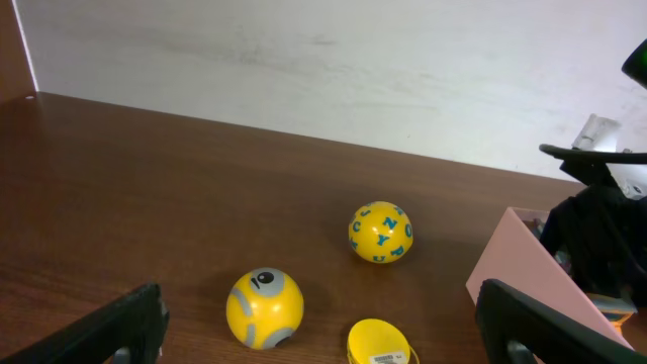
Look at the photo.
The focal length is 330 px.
<question>In the direction the gripper is pointing, how far off is the yellow ball at pixel (266,297)?</question>
<answer>3.9 inches</answer>
<question>how far left-right is the yellow ball at pixel (266,297) relative to the hand</question>
<answer>left: 1.6 inches</answer>
